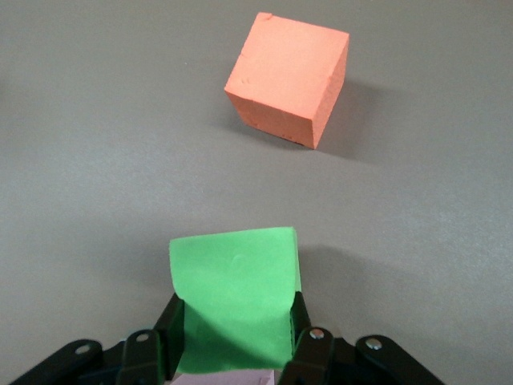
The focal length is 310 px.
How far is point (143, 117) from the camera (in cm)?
27.8
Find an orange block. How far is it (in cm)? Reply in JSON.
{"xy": [285, 80], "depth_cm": 18.7}
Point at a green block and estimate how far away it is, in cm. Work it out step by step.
Location: (236, 280)
Endpoints: (232, 232), (242, 368)
Span in pixels = √((242 - 232)² + (368 - 232)²) = 136 px
Real span ≈ 5.8 cm
Depth = focal length × real span / span in pixels = 310 × 5.8 / 136 = 13.2 cm
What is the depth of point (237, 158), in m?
0.25
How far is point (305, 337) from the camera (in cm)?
11.3
